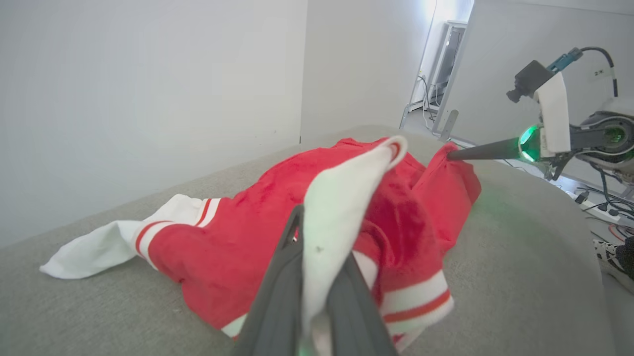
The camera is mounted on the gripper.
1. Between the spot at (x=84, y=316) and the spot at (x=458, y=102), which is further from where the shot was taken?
spot at (x=458, y=102)
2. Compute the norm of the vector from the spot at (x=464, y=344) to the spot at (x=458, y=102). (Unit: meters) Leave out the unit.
1.205
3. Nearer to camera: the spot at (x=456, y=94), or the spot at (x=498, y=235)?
spot at (x=498, y=235)
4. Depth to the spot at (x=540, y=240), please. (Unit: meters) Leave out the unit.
0.293
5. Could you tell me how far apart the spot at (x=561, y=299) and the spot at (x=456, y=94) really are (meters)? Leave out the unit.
1.115
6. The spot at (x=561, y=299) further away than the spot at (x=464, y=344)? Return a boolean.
True
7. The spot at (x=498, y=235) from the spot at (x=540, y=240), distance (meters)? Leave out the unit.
0.062
